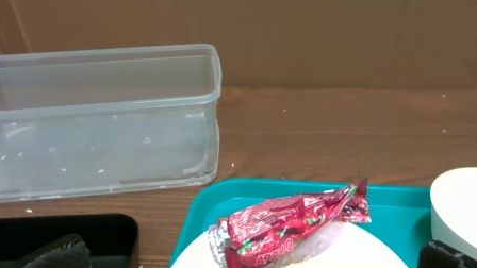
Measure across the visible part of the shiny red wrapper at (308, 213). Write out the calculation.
Actual span ≈ 13.8 cm
Opposite edges: (215, 257), (366, 187)
Span in pixels = √((366 − 215)² + (257 − 187)²) = 166 px
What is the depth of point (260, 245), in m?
0.249
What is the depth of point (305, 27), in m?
0.559
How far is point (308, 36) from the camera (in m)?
0.567
